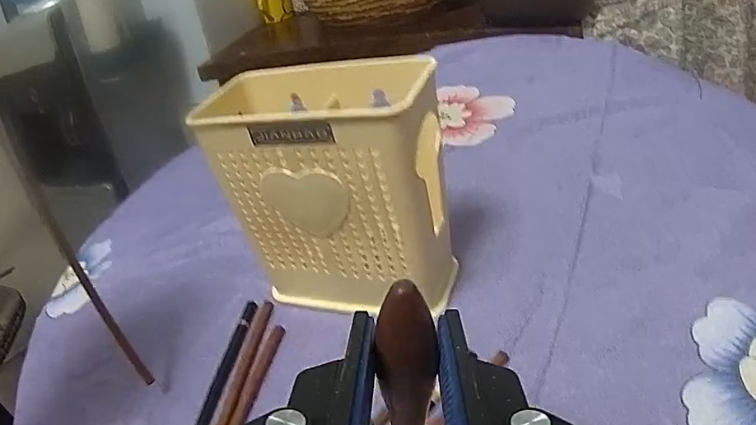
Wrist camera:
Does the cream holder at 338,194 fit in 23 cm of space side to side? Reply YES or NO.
YES
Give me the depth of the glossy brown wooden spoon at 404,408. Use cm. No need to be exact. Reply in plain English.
Measured from the camera, the glossy brown wooden spoon at 404,408 is 11 cm away.
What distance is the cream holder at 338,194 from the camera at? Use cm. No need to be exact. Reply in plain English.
From the lens, the cream holder at 338,194 is about 28 cm away.
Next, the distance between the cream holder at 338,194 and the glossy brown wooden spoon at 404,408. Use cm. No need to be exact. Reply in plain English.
The distance of the cream holder at 338,194 from the glossy brown wooden spoon at 404,408 is about 18 cm.
